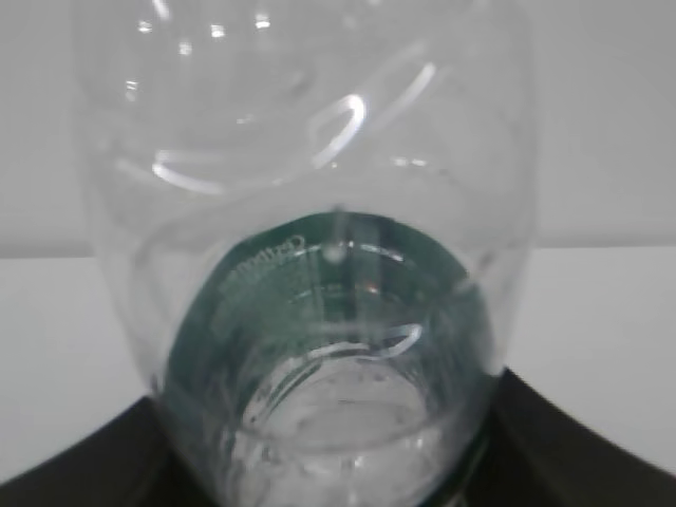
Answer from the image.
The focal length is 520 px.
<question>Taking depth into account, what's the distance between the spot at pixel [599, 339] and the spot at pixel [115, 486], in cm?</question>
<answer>31 centimeters</answer>
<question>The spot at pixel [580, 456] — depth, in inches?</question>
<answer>3 inches</answer>
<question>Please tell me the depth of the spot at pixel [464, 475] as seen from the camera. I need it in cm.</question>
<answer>10 centimeters</answer>
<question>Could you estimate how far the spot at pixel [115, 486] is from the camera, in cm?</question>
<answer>6 centimeters</answer>
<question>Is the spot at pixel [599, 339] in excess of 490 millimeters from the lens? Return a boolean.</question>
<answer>False</answer>
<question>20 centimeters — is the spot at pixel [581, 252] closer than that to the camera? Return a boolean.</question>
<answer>False</answer>
